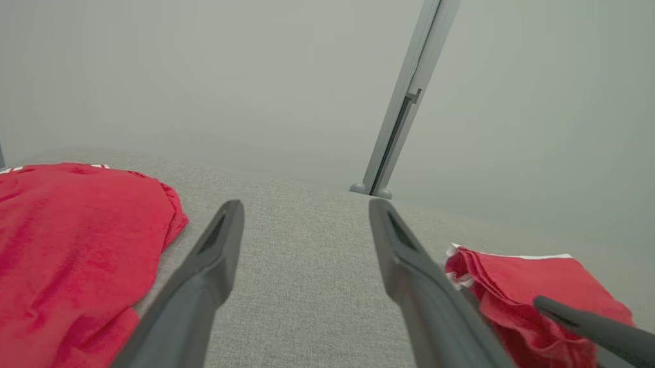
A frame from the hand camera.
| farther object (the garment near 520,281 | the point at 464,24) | point at 464,24 |
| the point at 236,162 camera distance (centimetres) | 78 |
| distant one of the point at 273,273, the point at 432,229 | point at 432,229 |
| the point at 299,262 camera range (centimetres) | 30 |
